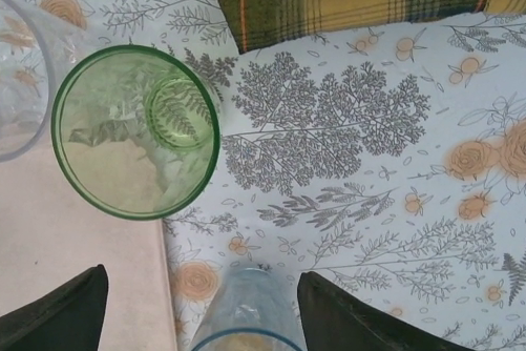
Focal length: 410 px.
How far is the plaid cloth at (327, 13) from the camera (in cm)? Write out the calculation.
True span ≈ 16.6 cm
Opposite edges: (224, 13), (518, 13)
Span in the image = 518 - 224 = 294 px
Distance = focal length · true span / span in the image = 410 · 16.6 / 294 = 23.1 cm
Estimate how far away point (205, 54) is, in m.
0.309
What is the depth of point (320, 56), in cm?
30.0
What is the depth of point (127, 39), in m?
0.312
